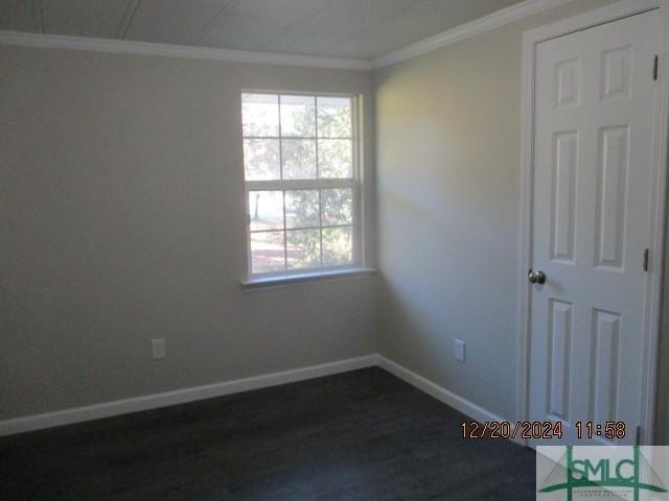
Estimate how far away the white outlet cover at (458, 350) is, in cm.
333.2
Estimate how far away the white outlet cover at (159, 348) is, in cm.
346.9
